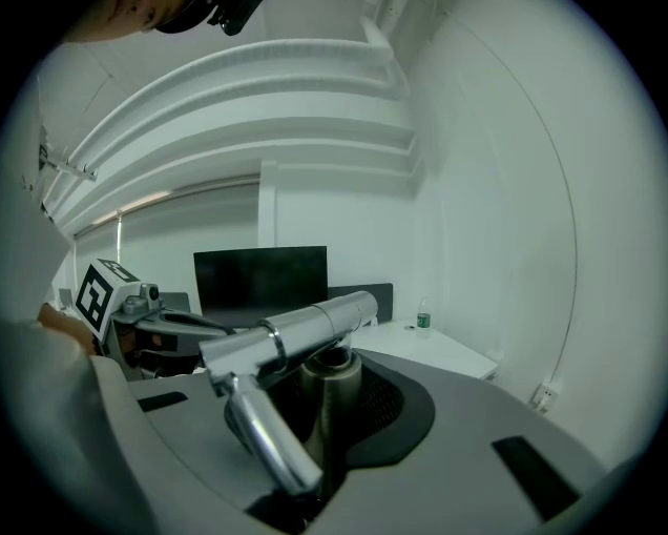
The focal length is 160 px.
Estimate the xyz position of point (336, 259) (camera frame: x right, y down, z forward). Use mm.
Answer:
(15, -48, 907)

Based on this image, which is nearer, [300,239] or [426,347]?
[426,347]

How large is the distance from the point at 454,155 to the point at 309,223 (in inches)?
37.30

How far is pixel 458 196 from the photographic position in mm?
705

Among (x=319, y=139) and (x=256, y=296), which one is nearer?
(x=256, y=296)

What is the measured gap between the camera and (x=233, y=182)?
958mm

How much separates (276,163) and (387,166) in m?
0.720

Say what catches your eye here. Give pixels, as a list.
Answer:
- round stem [330,396]

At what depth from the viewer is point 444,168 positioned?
0.762 meters

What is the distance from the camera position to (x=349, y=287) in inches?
33.73

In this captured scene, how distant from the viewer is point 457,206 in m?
0.723

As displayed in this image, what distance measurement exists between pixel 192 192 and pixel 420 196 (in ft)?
5.472

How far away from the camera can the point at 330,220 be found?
0.898 meters

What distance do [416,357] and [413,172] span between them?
1122mm

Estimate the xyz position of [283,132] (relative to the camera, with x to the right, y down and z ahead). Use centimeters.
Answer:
(-33.7, -88.8, 83.7)

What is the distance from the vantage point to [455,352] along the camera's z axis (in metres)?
0.521

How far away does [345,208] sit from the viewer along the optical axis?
0.909 meters

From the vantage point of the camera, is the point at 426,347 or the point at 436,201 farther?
the point at 436,201
